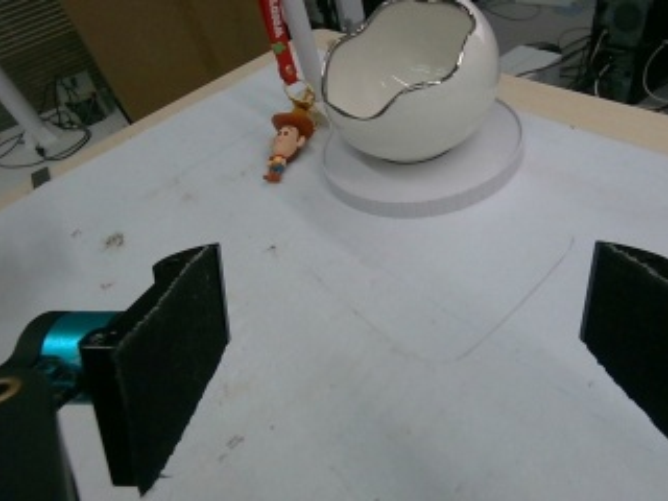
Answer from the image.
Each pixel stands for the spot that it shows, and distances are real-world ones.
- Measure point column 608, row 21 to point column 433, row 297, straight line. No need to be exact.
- Looks like 1.44 meters.
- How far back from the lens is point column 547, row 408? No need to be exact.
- The camera is 0.21 meters from point column 547, row 408.
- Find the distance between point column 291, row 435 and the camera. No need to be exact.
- Roughly 0.24 meters from the viewpoint.
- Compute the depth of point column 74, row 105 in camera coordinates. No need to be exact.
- Roughly 2.05 meters from the viewpoint.
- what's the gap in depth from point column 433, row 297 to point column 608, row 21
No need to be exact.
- by 1.01 meters
